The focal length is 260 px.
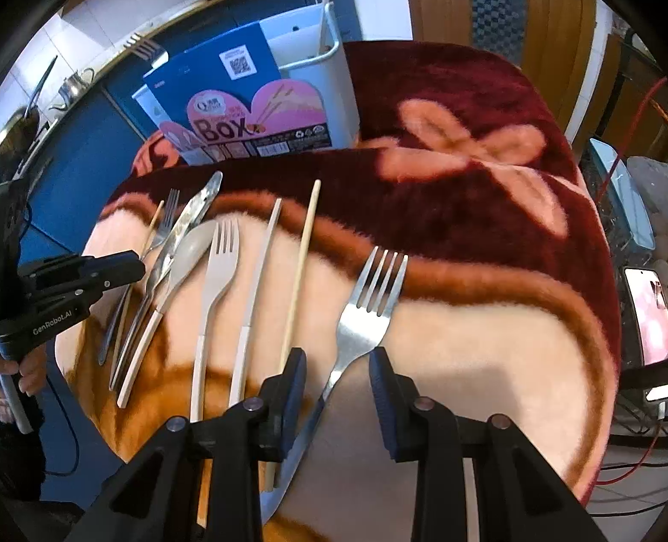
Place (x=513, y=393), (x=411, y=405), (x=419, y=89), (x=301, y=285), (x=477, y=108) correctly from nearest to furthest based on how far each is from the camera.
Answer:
(x=411, y=405)
(x=513, y=393)
(x=301, y=285)
(x=477, y=108)
(x=419, y=89)

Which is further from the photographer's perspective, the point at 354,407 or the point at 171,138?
the point at 171,138

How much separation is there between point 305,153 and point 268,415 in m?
0.182

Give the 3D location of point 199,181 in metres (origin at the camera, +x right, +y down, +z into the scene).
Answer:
(-0.125, -0.086, 0.212)

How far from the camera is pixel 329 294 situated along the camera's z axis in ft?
0.454

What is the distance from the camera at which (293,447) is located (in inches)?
4.19

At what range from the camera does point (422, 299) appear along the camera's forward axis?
0.126 m

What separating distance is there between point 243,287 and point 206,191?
0.098 metres

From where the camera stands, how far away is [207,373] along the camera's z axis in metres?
0.133

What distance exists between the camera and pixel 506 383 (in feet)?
0.322

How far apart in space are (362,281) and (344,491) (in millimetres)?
110

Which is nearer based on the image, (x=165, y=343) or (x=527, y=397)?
(x=527, y=397)

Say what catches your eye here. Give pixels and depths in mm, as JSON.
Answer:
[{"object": "pale chopstick", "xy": [260, 266], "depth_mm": 152}, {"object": "wooden chopstick", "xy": [303, 249], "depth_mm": 151}]

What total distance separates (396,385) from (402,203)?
0.108m

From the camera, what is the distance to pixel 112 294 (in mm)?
189

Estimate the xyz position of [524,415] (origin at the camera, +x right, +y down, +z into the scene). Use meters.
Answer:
(0.094, 0.069, 0.088)

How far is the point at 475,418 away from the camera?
95 mm

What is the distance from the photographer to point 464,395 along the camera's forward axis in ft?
0.334
